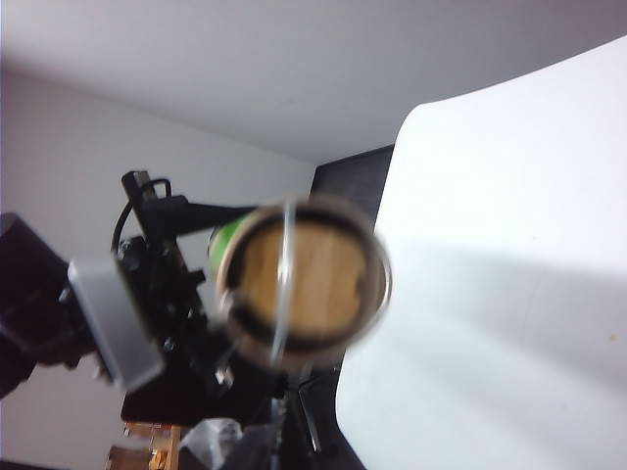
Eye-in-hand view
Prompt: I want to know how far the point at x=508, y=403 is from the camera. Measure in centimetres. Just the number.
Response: 34.2

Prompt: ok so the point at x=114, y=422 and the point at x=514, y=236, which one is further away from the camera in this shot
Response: point at x=114, y=422

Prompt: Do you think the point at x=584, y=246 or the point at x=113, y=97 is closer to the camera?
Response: point at x=584, y=246

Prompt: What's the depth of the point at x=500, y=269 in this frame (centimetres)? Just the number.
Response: 39.3

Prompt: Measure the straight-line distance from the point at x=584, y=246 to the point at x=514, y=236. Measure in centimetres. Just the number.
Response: 7.3

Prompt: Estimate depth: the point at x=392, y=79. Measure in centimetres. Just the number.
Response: 136.5

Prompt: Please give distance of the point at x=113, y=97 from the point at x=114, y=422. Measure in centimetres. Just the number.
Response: 167.2

